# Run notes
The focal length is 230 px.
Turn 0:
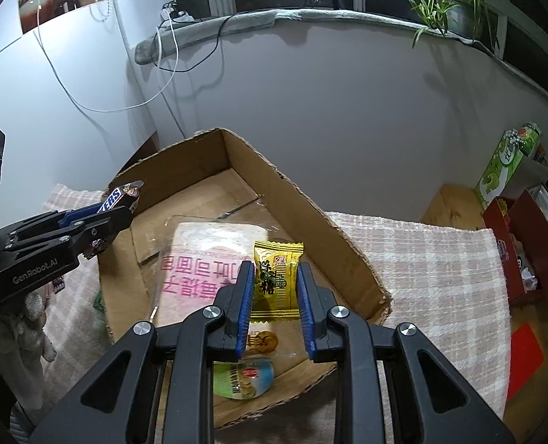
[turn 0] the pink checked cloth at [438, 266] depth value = 7.2 inches
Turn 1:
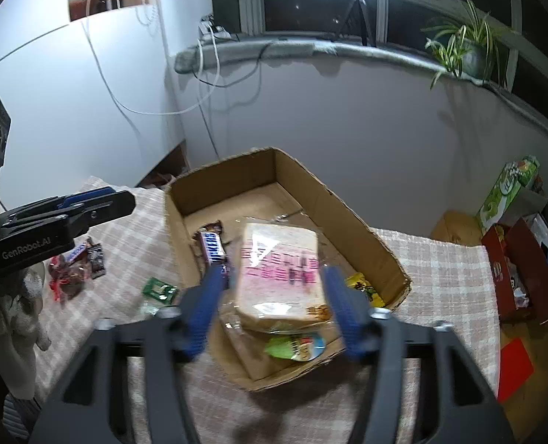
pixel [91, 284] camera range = 9.3 inches
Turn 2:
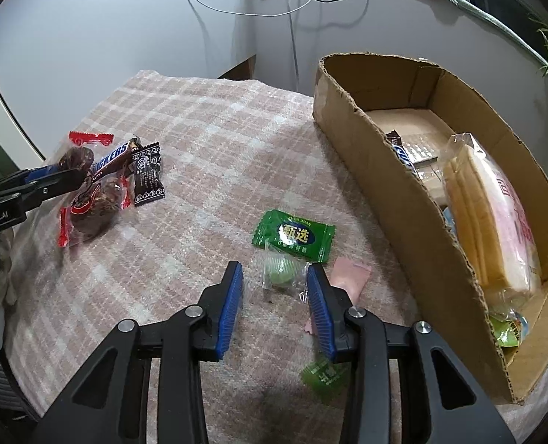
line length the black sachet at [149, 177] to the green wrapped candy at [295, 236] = 4.7 inches
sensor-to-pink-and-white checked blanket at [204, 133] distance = 7.3 inches
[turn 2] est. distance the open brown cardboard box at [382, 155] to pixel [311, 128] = 4.0 inches
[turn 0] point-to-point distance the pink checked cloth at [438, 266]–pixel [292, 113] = 19.2 inches
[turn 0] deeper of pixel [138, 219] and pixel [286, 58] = pixel [286, 58]
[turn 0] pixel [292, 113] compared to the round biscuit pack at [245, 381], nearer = the round biscuit pack at [245, 381]
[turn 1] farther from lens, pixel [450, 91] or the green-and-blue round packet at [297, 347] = pixel [450, 91]
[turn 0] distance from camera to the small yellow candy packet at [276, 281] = 4.6 inches
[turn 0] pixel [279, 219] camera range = 8.8 inches
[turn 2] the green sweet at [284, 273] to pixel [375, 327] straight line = 2.5 inches
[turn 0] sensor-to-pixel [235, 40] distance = 15.7 inches
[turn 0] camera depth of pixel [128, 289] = 6.5 inches
